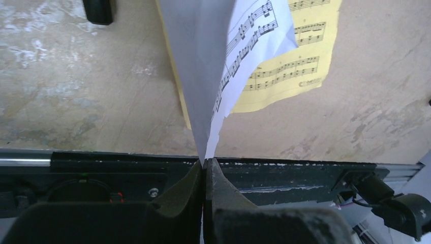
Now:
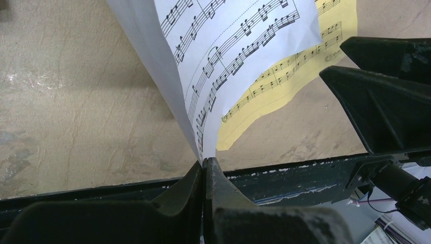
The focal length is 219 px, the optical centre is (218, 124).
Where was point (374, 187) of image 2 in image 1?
[357, 193]
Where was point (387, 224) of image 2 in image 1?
[363, 231]
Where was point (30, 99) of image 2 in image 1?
[109, 78]
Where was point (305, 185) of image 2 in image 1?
[296, 182]
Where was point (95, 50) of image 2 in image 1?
[162, 48]
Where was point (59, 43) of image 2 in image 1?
[140, 40]
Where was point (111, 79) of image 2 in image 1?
[167, 70]
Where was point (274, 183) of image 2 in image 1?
[271, 175]
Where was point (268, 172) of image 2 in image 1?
[268, 164]
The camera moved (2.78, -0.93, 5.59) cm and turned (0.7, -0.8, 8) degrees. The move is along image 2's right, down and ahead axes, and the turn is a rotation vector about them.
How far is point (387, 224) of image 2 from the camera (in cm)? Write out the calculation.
In image 1: (363, 231)
Lens distortion: small
Corrected for the turn = (363, 231) rotated by (-0.7, 0.8, -8) degrees = (382, 214)
Parallax in y = 214 - 224 = -10 px
Pixels from centre = 214 - 124 = 90 px
Depth = (focal length * move down - pixels from centre * move ahead) / parallax = (219 * (-0.93) - 90 * 5.59) / (-10) = (-203.67 - 503.1) / (-10) = -706.77 / (-10) = 70.7 cm
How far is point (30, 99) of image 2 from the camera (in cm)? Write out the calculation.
In image 1: (109, 78)
Lens distortion: small
Corrected for the turn = (109, 78) rotated by (-0.7, 0.8, -8) degrees = (108, 96)
Parallax in x = 108 - 30 = 78 px
Pixels from centre = 108 - 218 = -110 px
Depth = (focal length * move right - pixels from centre * move ahead) / parallax = (219 * 2.78 - (-110) * 5.59) / 78 = (608.82 - (-614.9)) / 78 = 1223.72 / 78 = 15.7 cm
